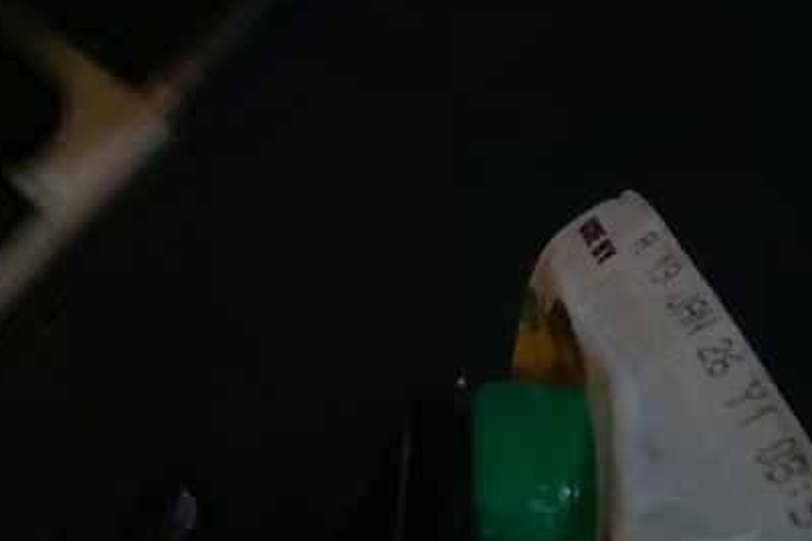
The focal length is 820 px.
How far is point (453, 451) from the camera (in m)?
0.09
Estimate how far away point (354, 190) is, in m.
0.67
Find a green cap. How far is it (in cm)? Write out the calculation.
Position in the image: (532, 428)
Edges: (473, 514), (596, 514)
Apparent size = 596 - 473 = 123 px
Physical size ≈ 1.3 cm
Depth = focal length · physical size / apparent size = 820 · 1.3 / 123 = 8.7 cm
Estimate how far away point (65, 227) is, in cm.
68.4
